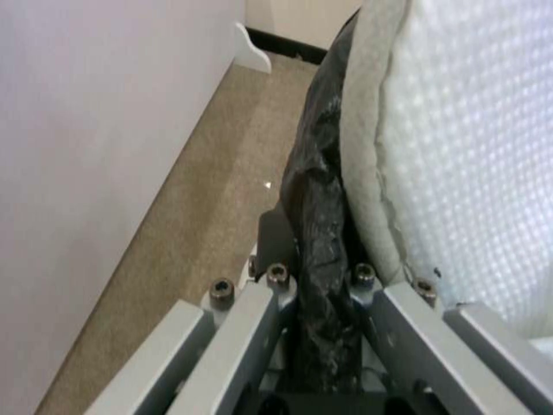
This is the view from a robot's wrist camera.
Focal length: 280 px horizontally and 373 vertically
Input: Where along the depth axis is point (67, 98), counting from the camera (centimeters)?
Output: 38.6 centimetres
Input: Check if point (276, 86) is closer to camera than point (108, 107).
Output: No
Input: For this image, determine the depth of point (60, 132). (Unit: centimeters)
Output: 38.5 centimetres
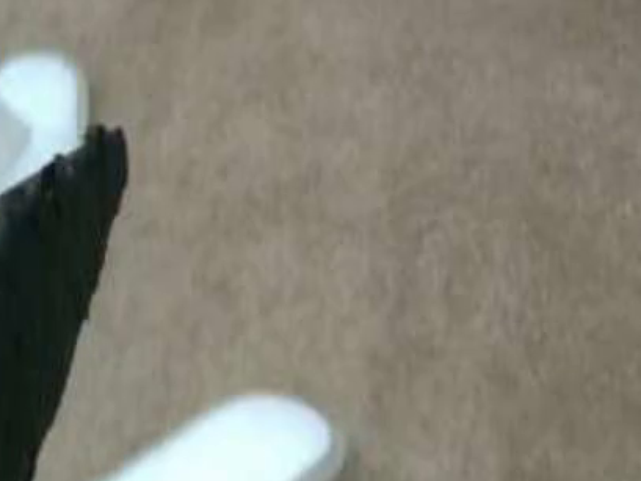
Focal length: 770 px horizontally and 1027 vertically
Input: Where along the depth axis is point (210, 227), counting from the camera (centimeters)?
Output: 57.1 centimetres
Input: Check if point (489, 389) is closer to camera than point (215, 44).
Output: Yes
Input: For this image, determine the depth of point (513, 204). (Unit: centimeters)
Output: 59.2 centimetres
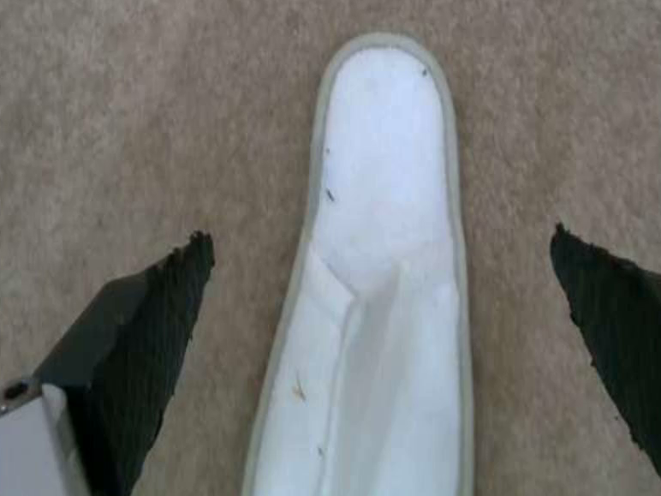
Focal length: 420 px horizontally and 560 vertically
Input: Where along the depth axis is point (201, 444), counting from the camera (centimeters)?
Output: 23.3 centimetres
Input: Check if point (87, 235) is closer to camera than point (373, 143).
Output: No
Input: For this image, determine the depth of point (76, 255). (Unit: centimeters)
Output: 27.6 centimetres
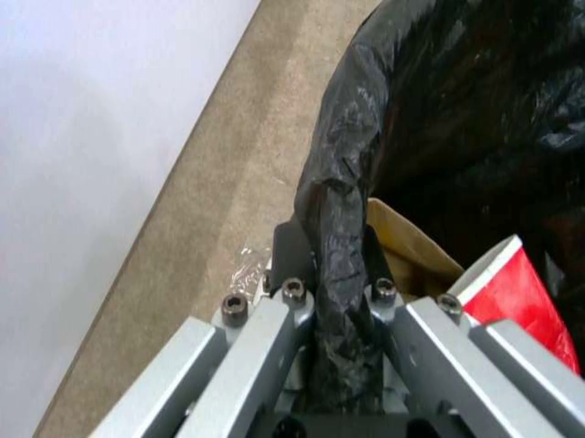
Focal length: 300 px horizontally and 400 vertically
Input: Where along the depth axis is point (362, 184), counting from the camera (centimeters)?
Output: 10.6 centimetres
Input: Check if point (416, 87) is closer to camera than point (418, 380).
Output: No
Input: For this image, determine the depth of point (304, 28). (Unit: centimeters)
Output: 86.3 centimetres
